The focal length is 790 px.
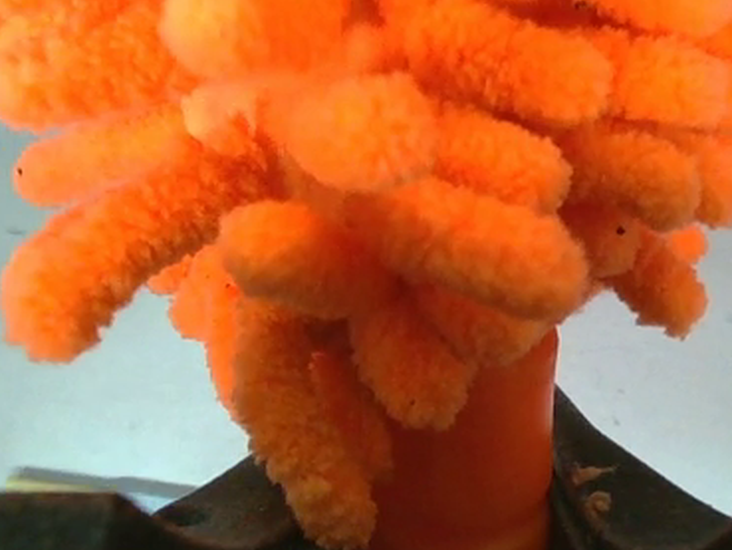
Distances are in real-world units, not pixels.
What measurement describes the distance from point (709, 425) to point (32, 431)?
414 millimetres

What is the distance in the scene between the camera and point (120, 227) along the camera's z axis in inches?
3.04

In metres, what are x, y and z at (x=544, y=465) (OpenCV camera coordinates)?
(0.023, 0.025, 0.099)

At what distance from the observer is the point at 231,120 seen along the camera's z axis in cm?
7.8

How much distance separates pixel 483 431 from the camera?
0.300 ft

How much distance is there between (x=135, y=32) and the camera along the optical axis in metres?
0.077

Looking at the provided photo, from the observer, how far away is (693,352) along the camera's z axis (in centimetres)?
45.6

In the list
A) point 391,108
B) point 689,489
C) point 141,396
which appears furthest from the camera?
point 141,396

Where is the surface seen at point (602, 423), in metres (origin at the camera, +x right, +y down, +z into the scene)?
(0.142, 0.089, 0.457)

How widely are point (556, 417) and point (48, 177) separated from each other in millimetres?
76

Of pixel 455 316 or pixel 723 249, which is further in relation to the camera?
pixel 723 249

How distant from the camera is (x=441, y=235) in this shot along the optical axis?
2.86 inches

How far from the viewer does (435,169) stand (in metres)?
0.075

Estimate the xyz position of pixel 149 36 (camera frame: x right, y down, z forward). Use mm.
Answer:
(-20, -22, 77)

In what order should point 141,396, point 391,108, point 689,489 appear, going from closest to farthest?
point 391,108
point 689,489
point 141,396

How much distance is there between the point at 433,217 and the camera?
0.240 ft

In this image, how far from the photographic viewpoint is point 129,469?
49.7cm

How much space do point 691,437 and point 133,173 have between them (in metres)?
0.436

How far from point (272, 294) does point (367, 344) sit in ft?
0.038

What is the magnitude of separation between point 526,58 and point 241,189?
0.031 meters

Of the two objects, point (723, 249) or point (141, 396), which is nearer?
point (723, 249)

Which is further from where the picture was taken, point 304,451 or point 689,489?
point 689,489

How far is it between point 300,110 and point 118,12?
0.066 feet
